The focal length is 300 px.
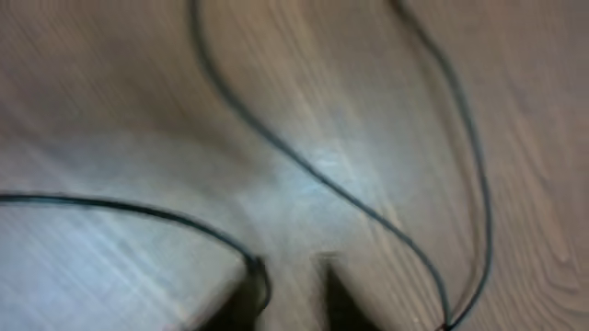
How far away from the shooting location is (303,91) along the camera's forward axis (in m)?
0.188

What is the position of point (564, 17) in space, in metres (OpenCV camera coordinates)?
(0.189, -0.105, 0.208)

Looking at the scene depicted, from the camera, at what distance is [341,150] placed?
20.1 cm

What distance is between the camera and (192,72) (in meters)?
0.174

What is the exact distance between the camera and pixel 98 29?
0.161 metres

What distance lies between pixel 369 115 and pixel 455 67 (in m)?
0.068

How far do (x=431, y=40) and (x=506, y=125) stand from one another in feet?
0.291

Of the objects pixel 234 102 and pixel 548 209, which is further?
pixel 548 209

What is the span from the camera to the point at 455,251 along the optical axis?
0.777 feet

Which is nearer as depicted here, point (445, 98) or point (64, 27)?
point (64, 27)

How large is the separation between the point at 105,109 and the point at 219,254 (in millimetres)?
113

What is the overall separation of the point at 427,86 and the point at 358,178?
7.8 cm

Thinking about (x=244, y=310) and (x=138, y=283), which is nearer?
(x=244, y=310)

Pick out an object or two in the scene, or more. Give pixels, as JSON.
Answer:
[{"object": "cable", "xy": [121, 207]}]

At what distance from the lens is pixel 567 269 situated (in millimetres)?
263

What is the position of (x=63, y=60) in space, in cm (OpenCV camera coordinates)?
(-12.6, -5.8, 16.1)

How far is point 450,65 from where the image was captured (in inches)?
7.93

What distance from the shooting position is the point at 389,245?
0.225 metres
